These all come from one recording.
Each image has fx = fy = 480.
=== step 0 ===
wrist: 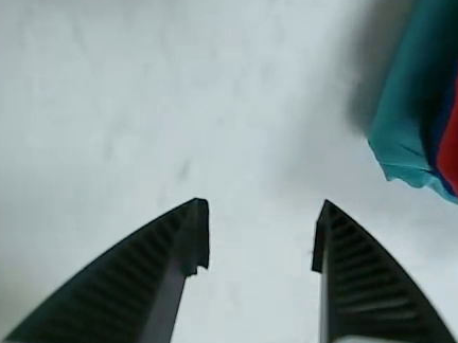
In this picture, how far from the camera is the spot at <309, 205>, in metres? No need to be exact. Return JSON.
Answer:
{"estimate_m": 0.23}
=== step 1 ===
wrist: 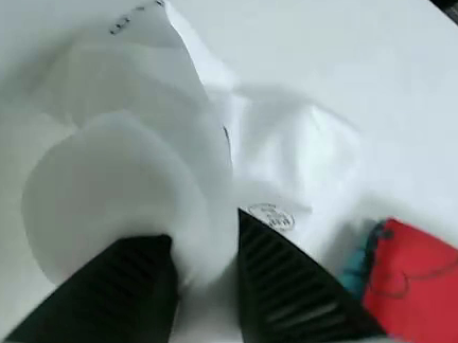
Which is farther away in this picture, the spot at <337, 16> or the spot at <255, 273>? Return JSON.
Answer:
{"estimate": "spot at <337, 16>"}
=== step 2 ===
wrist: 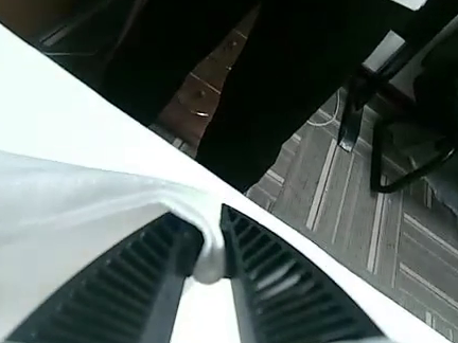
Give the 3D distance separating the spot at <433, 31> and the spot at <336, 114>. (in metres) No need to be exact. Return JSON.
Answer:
{"estimate_m": 0.45}
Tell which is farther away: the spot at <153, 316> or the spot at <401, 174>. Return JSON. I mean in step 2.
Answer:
{"estimate": "spot at <401, 174>"}
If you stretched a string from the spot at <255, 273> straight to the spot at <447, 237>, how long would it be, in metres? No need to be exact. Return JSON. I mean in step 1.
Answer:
{"estimate_m": 0.31}
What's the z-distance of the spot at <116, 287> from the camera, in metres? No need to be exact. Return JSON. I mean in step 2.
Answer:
{"estimate_m": 0.10}
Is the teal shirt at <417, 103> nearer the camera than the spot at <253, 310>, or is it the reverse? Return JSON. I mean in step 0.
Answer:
{"estimate": "teal shirt at <417, 103>"}
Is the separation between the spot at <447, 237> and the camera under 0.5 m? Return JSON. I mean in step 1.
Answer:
{"estimate": true}
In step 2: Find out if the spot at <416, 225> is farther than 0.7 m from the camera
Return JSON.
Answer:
{"estimate": true}
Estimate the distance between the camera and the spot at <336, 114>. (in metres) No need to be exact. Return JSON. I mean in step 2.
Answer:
{"estimate_m": 1.85}
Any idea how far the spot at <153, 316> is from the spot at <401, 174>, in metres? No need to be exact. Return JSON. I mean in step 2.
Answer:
{"estimate_m": 1.85}
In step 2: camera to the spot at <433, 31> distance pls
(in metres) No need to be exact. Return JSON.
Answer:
{"estimate_m": 1.69}
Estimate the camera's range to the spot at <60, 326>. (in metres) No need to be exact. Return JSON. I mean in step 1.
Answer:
{"estimate_m": 0.09}
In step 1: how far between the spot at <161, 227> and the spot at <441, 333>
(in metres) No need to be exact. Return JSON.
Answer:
{"estimate_m": 0.24}
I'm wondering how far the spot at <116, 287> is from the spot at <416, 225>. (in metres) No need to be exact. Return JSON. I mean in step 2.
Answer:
{"estimate_m": 1.73}
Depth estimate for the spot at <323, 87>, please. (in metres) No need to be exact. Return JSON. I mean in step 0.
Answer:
{"estimate_m": 0.21}
